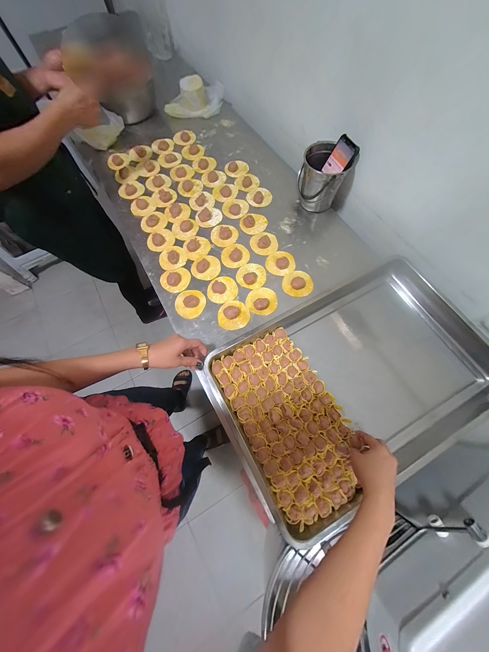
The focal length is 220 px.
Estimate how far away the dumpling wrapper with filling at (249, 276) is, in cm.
61.0
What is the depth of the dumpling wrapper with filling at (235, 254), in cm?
63.4
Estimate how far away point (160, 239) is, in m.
0.655
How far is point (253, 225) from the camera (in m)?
0.663
